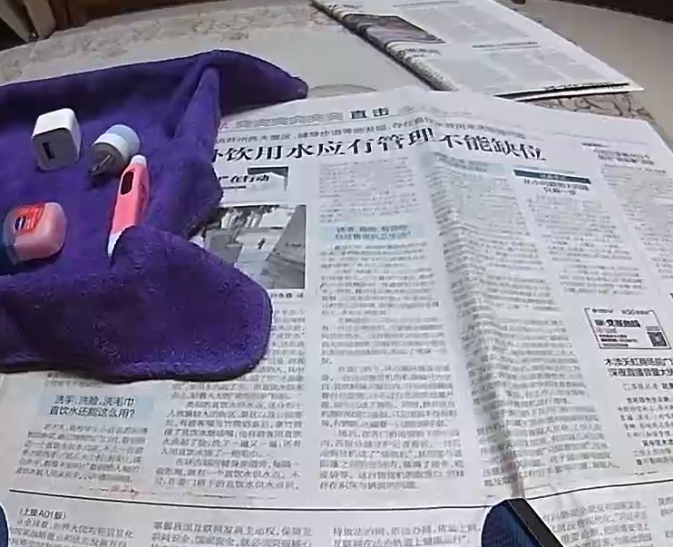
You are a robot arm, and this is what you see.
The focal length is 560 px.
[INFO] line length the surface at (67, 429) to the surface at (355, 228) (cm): 15.4
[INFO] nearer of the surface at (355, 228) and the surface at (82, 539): surface at (82, 539)
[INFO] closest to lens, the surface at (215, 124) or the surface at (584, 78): surface at (215, 124)
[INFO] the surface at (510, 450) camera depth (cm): 17.7
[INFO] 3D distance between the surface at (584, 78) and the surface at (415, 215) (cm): 24.5
